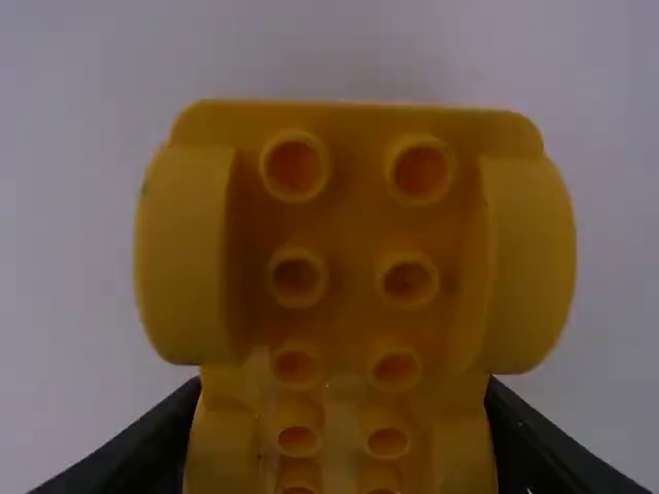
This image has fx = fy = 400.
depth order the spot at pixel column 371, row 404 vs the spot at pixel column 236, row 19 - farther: The spot at pixel column 236, row 19
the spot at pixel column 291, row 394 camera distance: 2.7 inches
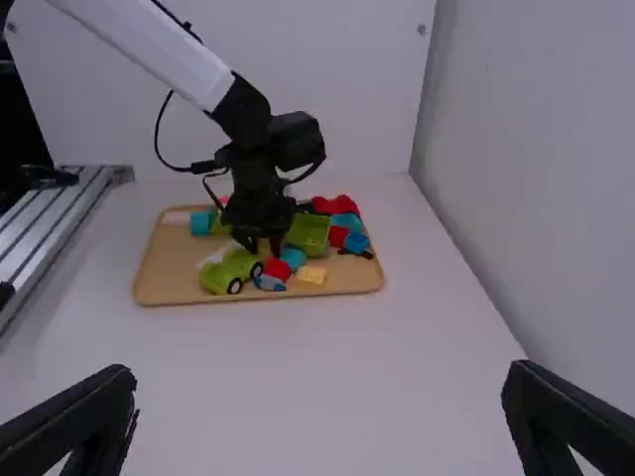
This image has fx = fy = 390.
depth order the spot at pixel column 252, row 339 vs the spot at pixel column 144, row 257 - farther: The spot at pixel column 144, row 257
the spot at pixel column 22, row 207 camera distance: 27.2 inches
